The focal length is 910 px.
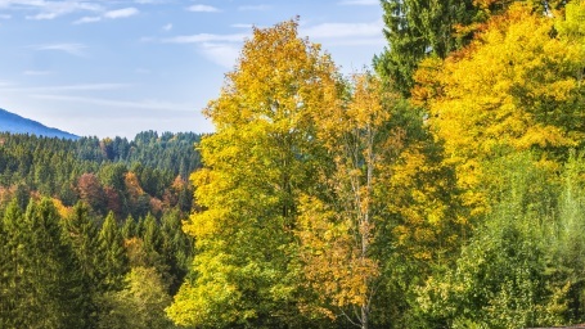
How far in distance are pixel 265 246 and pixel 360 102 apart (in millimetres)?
8324

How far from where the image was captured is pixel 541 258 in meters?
32.3

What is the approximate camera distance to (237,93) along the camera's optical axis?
136ft

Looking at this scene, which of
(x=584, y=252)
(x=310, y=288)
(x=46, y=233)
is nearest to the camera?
(x=584, y=252)

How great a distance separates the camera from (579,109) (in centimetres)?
4102

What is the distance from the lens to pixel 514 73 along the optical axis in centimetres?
4031

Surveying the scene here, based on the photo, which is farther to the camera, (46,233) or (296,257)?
(46,233)

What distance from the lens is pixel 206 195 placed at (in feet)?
135

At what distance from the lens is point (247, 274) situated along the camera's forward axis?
40192 mm

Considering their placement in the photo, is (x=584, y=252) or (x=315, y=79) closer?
(x=584, y=252)

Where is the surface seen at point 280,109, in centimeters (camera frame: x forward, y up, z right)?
(4142, 249, -52)

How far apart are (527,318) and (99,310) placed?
50793mm

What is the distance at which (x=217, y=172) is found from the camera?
4098 cm

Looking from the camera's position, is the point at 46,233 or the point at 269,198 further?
the point at 46,233

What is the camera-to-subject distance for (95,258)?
77.6 meters

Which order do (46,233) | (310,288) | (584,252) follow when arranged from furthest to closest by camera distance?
(46,233)
(310,288)
(584,252)

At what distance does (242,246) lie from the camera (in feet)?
136

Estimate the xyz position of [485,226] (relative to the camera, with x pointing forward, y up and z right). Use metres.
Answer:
(34.97, -2.41, 7.44)

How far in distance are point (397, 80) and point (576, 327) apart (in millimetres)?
33373

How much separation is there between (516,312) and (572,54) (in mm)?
14364

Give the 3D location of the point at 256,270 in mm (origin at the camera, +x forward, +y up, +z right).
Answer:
(40068, -4688, -1588)

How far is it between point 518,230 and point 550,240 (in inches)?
46.3

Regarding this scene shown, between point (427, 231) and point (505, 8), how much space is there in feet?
69.8
